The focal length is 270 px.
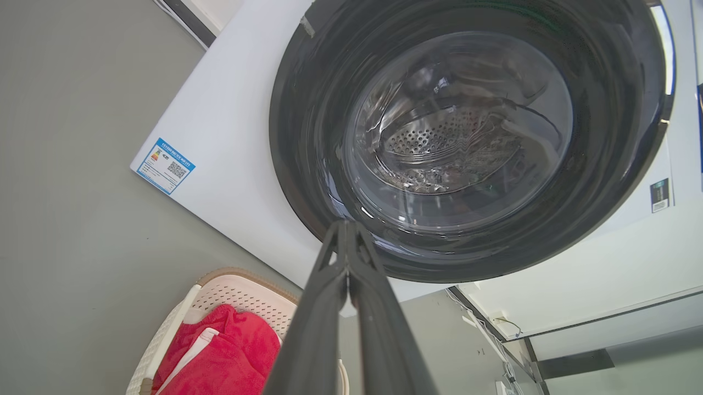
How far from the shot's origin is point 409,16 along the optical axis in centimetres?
26.5

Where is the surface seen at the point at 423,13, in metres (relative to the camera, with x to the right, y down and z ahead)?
(0.075, -0.180, 0.263)

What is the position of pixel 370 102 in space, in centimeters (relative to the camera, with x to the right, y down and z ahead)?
(2.9, -11.8, 35.1)

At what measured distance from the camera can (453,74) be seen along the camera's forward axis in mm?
329

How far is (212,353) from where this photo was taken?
1.232 feet

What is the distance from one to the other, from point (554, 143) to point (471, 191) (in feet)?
0.457

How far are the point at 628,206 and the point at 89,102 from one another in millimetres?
922

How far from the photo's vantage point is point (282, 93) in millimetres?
313

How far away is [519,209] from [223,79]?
1.493ft

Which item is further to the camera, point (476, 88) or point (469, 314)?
point (469, 314)

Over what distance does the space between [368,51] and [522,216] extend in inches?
12.76

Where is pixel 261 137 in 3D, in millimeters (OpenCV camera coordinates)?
(-126, -77, 382)

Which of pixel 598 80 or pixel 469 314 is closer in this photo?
pixel 598 80

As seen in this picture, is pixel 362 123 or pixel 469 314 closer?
pixel 362 123

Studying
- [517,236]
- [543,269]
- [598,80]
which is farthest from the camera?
[543,269]

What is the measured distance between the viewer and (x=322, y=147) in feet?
1.211

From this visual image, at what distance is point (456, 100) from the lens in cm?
35.7

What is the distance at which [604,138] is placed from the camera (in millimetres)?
300

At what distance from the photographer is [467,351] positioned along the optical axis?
1.149 m

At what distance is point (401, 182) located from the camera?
452mm

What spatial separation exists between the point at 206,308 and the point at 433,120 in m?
0.470

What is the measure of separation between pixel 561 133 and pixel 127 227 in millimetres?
645

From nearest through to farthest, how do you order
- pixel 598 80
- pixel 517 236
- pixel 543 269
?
pixel 598 80
pixel 517 236
pixel 543 269
